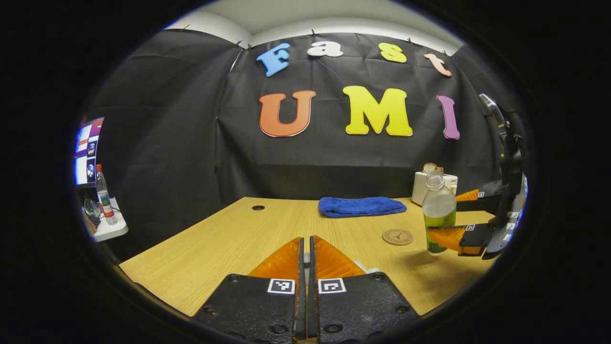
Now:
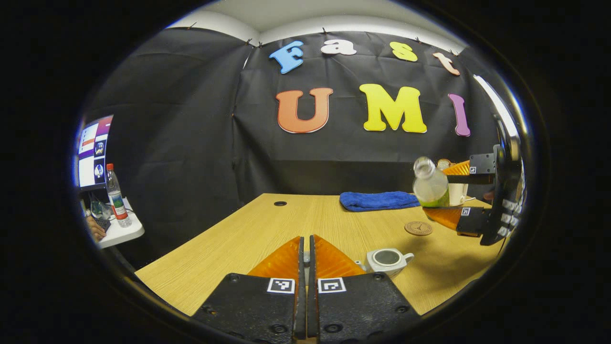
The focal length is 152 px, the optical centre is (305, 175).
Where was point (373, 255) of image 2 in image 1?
hidden
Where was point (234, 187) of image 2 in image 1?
[216, 190]
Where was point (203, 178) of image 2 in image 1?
[186, 181]
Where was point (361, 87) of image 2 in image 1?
[344, 89]
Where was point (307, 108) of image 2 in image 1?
[289, 111]
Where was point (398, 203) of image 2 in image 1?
[379, 210]
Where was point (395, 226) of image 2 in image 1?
[372, 234]
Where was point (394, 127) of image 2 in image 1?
[377, 130]
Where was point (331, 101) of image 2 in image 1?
[313, 104]
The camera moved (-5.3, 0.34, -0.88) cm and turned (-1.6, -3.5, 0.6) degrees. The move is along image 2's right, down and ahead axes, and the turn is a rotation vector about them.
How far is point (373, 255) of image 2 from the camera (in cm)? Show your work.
Match in image 1: hidden, so can't triangulate
Depth by eye ≈ 17.6 cm
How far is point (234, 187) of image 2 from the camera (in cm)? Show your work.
Match in image 1: (216, 190)
Lens distortion: too large to triangulate
Depth by eye ≈ 81.6 cm
